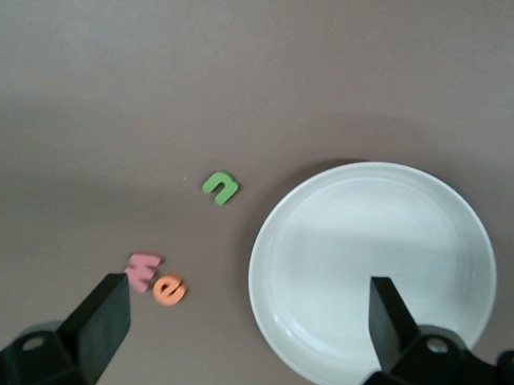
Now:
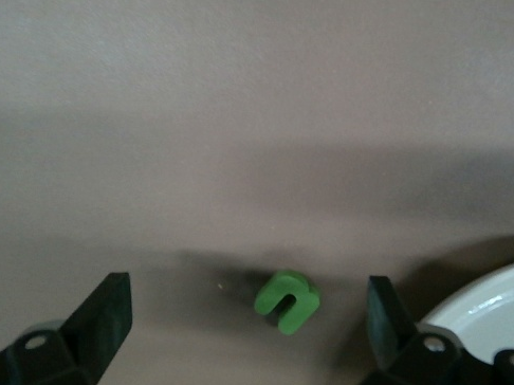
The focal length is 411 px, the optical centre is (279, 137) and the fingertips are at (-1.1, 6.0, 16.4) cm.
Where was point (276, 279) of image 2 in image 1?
[214, 174]
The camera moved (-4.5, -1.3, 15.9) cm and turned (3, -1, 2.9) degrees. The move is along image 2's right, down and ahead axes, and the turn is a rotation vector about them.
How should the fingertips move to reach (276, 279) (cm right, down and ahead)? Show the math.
Match in image 1: (214, 174)
Lens distortion: small
Corrected for the turn = (214, 174) rotated by (-3, 1, -2.9) degrees = (223, 199)
Parallax in y = 199 - 279 = -80 px
Pixels from centre = 199 - 137 = 62 px
Depth = (focal length · move down - pixels from centre · move ahead) / parallax = (411 · (-1.3) - 62 · 15.9) / (-80) = (-534.3 - 985.8) / (-80) = -1520.1 / (-80) = 19.0 cm
Right of the camera = (x - centre x) · depth / focal length = (276 - 279) · 19.0 / 411 = -0.1 cm
Down from the camera = (y - centre y) · depth / focal length = (279 - 137) · 19.0 / 411 = 6.6 cm
From the fingertips = (right, down, depth) - fingertips = (-0.1, 6.6, 19.0) - (-1.1, 6.0, 16.4) = (1.0, 0.6, 2.6) cm
Would closing now pinch that exact spot? no
